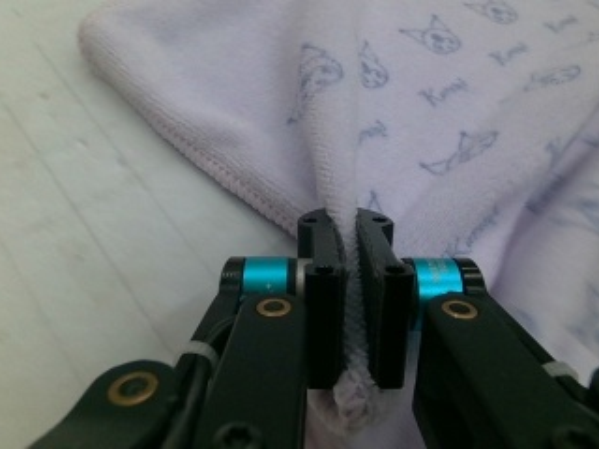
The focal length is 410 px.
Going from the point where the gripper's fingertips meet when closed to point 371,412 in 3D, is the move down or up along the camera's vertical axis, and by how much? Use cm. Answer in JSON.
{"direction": "down", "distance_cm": 3.1}

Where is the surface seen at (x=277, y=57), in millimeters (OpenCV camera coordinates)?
(-8, -63, 152)

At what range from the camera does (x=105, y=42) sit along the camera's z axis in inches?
5.23

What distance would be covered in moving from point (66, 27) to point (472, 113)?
162mm

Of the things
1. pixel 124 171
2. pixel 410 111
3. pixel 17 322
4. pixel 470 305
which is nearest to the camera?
pixel 470 305

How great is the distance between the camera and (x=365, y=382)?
0.274ft

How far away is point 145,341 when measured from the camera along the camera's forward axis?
0.10 metres

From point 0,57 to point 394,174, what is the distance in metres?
0.14

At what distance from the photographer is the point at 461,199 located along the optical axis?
0.12m

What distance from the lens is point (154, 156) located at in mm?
130

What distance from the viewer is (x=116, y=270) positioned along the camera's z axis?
0.11 metres

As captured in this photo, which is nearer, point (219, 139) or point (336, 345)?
point (336, 345)

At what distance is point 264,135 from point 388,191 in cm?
4.1

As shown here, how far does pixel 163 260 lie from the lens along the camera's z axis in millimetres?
116

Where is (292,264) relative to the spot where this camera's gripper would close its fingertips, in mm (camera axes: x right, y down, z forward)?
(-12, 1, -30)

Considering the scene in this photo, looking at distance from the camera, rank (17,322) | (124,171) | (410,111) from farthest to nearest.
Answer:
(410,111)
(124,171)
(17,322)

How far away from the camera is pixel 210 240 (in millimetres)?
122

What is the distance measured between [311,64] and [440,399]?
11.2 cm

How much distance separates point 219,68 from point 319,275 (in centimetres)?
10.0

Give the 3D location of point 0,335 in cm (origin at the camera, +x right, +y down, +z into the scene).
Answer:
(-7.3, 2.7, 9.8)

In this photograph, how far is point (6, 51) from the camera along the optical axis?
0.15m

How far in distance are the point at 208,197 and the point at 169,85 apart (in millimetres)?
39

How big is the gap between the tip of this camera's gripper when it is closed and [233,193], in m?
0.03

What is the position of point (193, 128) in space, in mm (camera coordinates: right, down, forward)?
(-31, -28, 120)

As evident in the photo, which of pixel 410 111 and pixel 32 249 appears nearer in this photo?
pixel 32 249

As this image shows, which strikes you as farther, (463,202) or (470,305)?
(463,202)

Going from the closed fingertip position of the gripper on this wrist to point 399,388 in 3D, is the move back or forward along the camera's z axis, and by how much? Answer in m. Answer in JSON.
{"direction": "back", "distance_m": 0.034}
